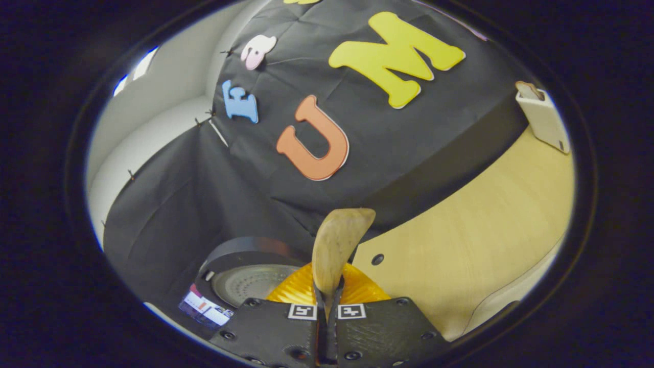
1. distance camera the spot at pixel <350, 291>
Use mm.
88
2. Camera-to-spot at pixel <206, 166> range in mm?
777
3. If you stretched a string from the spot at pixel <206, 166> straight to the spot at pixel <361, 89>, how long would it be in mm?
895
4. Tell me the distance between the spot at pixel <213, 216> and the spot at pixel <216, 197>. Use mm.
128
